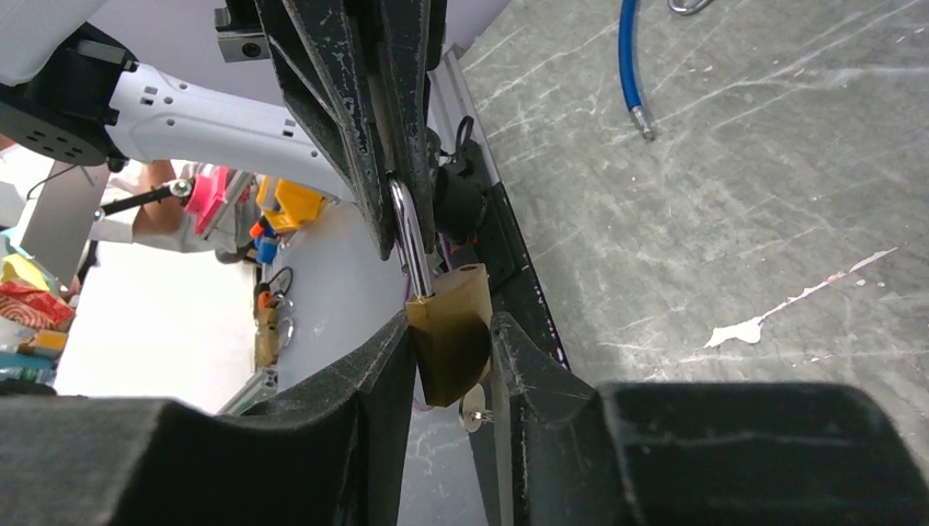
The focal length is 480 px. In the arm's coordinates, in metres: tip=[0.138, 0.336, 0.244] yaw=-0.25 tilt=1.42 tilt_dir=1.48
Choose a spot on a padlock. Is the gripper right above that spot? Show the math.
Padlock: pixel (449, 309)
Going straight down, the gripper lands at: (727, 413)
Error right in the picture ≈ 0.015 m (as if seen from straight overhead; perspective puts the point's pixel left of the landing spot)
Error up in the picture ≈ -0.005 m (as if seen from straight overhead; perspective puts the point's pixel above the landing spot)
Picture right, in the arm's axes = (cos(yaw), sin(yaw)) = (cos(-0.25), sin(-0.25)) = (0.969, -0.247)
Picture up, in the arm's axes = (-sin(yaw), cos(yaw)) = (0.247, 0.969)
Move = error right * picture right + error up * picture up = 0.015 * (0.969, -0.247) + (-0.005) * (0.247, 0.969) = (0.013, -0.009) m
Goal = tip + move = (0.138, 0.336) + (0.013, -0.009) = (0.151, 0.327) m
Distance to move = sqrt(0.013^2 + (-0.009)^2) = 0.016 m
Lined up (within 0.02 m)? 0.016 < 0.02, so yes
